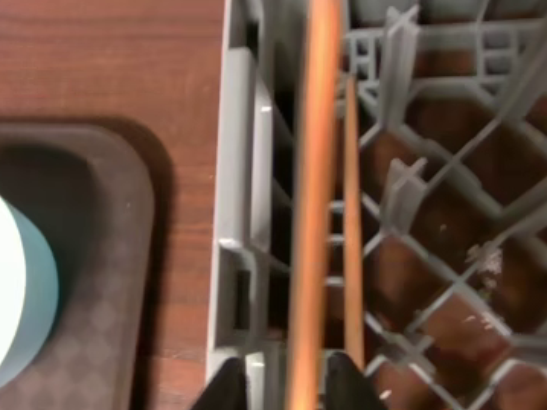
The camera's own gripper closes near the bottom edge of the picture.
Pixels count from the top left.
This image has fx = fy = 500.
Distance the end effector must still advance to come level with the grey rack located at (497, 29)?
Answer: 18 cm.
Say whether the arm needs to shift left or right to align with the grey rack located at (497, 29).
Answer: Right.
